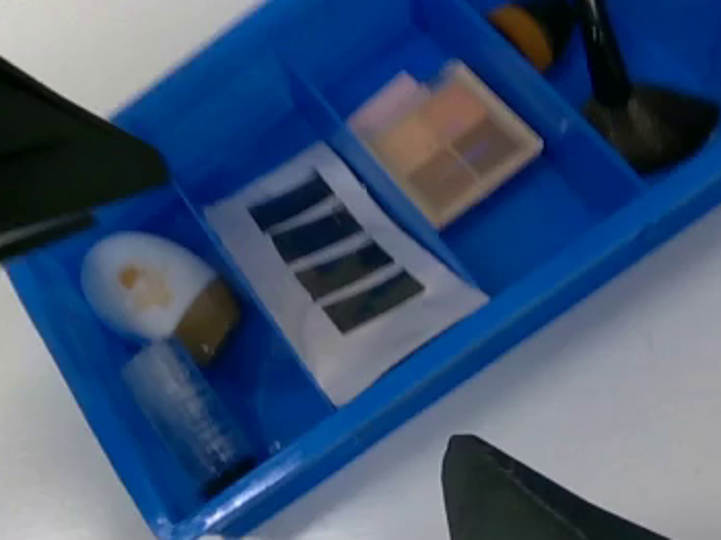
In 3D, how far are the fingertips from the black brush located at (658, 126)? I need it in inches. Round it. Don't use digits.
Fourteen inches.
In 3D, how far are the fingertips from the blue tray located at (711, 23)? I need it in inches. Round it. Don't use digits.
Fourteen inches.
